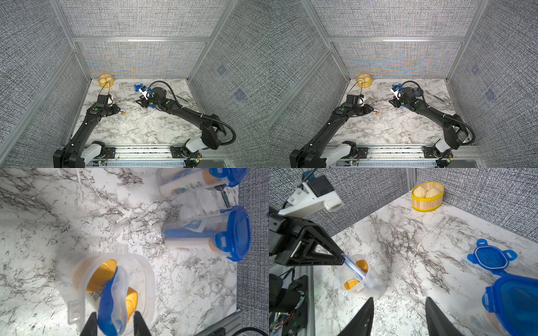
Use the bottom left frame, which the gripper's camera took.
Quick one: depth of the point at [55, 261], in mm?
Depth: 202 mm.
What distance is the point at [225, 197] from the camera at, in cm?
The point at [225, 197] sits about 57 cm away.
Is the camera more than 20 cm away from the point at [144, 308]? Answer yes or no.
Yes
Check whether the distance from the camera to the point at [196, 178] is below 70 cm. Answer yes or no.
Yes
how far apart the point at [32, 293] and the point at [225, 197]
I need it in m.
Around 0.65 m.
